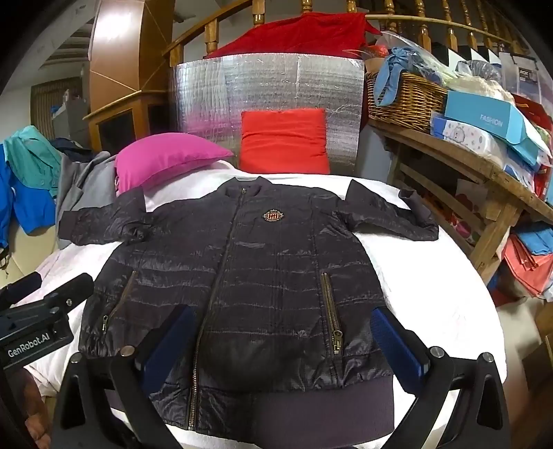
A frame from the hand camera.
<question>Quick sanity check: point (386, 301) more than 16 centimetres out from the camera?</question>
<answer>yep</answer>
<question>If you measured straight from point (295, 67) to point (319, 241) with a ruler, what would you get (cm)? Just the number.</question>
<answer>91.7</answer>
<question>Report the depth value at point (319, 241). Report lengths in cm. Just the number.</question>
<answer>38.7</answer>
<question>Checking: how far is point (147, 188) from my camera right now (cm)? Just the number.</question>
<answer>56.3</answer>
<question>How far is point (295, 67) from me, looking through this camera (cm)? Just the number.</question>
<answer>76.0</answer>
